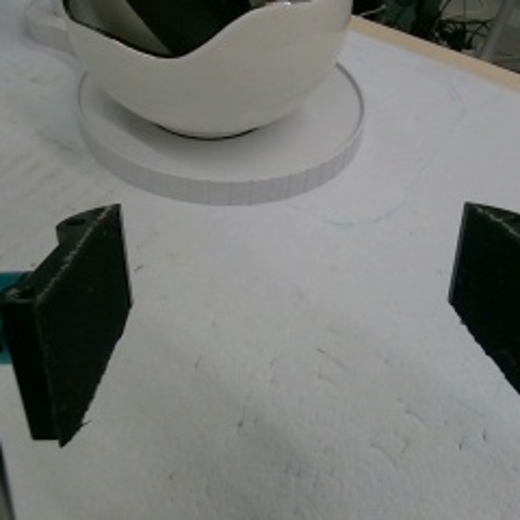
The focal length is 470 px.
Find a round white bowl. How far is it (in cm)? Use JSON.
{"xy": [213, 92], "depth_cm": 19.3}
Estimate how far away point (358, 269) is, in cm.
21.0
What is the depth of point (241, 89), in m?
0.195
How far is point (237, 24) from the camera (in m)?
0.172
